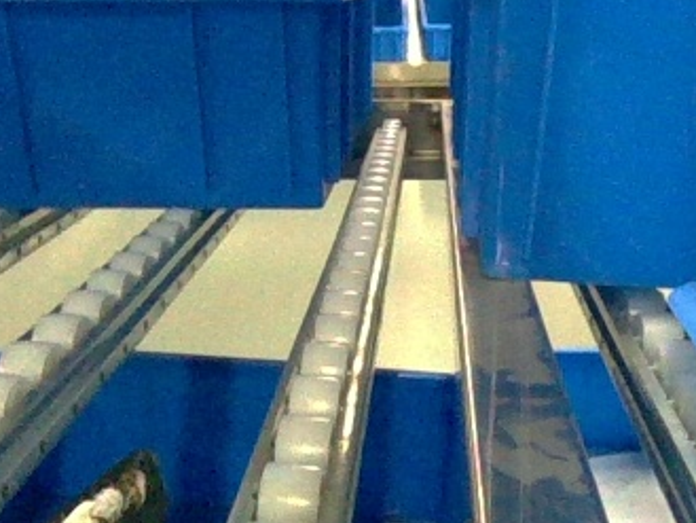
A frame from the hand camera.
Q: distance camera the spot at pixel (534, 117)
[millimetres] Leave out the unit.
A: 400
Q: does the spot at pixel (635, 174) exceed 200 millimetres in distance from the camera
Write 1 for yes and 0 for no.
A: 1
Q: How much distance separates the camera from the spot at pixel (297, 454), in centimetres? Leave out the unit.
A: 34.4
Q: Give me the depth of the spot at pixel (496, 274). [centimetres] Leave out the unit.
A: 43.9
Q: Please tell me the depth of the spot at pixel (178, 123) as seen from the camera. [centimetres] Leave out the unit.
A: 66.1
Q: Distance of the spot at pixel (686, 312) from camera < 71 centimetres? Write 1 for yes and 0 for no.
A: 1
